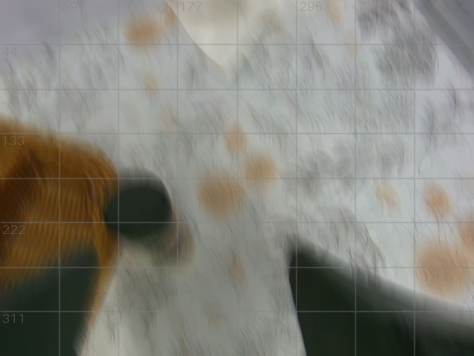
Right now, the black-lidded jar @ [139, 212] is 7 centimetres from the gripper tips.
